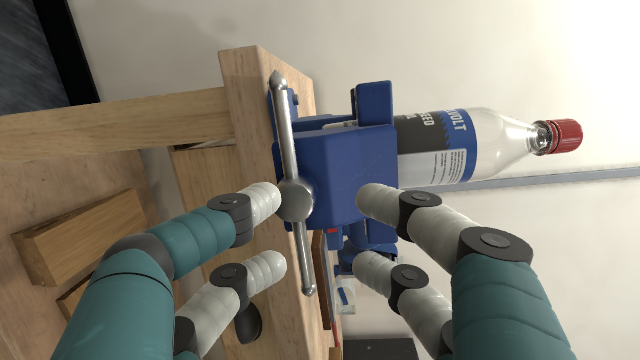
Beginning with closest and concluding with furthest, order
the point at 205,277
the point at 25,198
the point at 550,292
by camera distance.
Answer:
1. the point at 205,277
2. the point at 25,198
3. the point at 550,292

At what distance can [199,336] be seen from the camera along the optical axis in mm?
94

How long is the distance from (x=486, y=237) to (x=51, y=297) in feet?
3.03

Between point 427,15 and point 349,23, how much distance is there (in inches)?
9.34

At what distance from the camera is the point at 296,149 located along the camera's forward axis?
19.9 centimetres

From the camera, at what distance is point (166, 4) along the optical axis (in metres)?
0.87

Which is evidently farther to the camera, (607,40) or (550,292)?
(550,292)

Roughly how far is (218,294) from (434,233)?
85 millimetres

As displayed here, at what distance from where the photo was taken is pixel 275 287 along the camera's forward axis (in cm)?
39.4

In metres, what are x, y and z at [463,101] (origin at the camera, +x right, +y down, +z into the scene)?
(0.472, -0.258, 0.892)

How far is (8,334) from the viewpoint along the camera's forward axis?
556 millimetres

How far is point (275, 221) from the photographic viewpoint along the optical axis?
14.28 inches

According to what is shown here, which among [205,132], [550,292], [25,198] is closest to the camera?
[205,132]

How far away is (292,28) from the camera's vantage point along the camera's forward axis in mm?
864

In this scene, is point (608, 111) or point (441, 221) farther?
point (608, 111)

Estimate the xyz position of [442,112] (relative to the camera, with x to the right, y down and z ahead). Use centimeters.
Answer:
(11.9, -6.6, 26.4)

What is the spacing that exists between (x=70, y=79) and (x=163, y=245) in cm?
125.7

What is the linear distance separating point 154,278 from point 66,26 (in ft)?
4.18

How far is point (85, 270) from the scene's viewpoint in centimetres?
72.7

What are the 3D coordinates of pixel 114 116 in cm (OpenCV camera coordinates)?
(-29.0, -9.0, 38.2)

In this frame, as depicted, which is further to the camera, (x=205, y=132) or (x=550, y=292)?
(x=550, y=292)

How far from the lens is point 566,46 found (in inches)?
32.53

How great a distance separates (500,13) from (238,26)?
2.646ft
